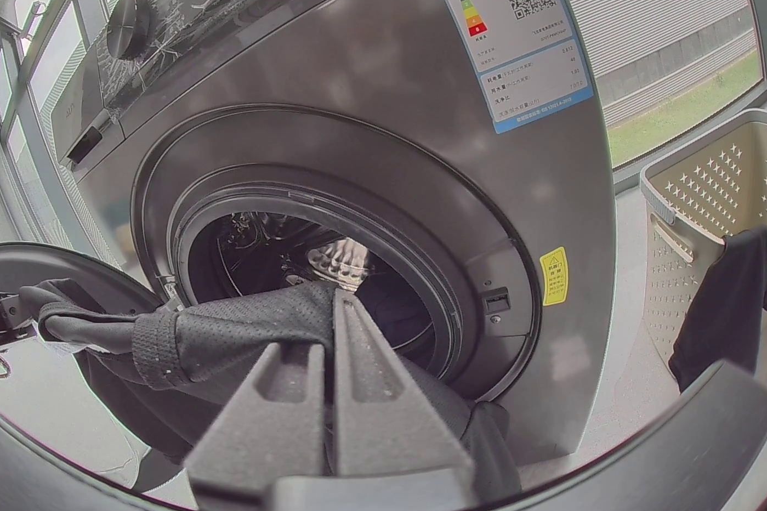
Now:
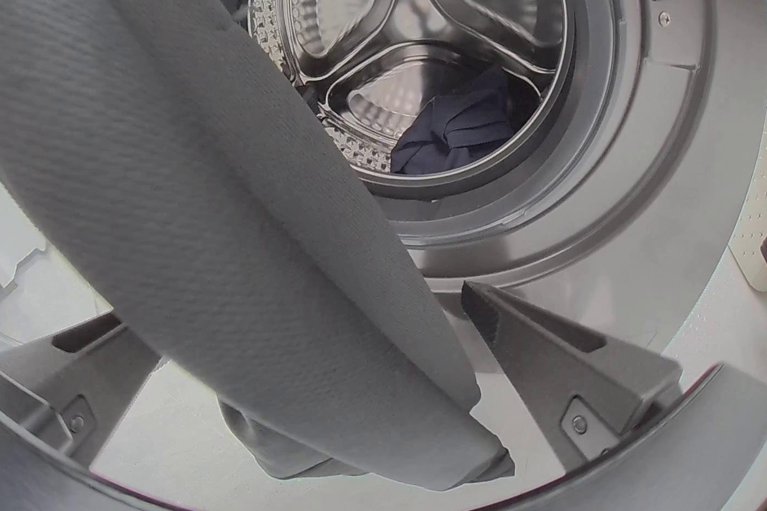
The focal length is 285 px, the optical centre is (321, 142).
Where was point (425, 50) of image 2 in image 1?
hidden
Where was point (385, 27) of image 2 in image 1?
hidden
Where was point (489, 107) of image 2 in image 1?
[411, 290]
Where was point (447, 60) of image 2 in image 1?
hidden
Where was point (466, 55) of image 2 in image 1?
hidden
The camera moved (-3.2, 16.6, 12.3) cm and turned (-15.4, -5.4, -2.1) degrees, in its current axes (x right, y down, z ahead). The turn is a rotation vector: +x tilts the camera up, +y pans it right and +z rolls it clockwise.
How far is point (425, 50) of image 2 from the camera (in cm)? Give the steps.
Match in image 1: hidden, so can't triangulate
Depth ~ 42.2 cm
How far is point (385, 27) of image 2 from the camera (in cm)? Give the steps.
Match in image 1: hidden, so can't triangulate
Depth ~ 42.6 cm
